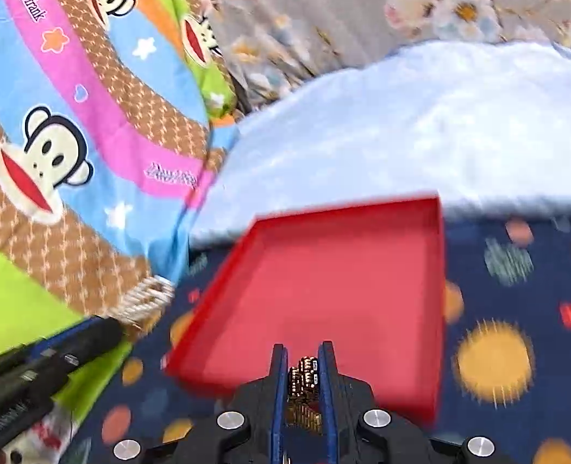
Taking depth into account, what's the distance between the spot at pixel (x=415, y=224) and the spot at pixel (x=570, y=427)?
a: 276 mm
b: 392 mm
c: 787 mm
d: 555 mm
a: 276 mm

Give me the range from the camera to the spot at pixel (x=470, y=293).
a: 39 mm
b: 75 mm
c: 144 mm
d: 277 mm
d: 277 mm

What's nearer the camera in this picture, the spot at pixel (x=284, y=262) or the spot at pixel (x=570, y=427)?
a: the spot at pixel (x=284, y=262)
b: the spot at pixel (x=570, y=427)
b: the spot at pixel (x=570, y=427)

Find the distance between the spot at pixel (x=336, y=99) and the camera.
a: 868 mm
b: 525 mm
a: 868 mm

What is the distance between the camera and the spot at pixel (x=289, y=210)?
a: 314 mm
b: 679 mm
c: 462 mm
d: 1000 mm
c: 462 mm

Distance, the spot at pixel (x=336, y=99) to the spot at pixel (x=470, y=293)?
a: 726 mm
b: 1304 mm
a: 726 mm

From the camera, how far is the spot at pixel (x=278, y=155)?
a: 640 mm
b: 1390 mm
a: 640 mm

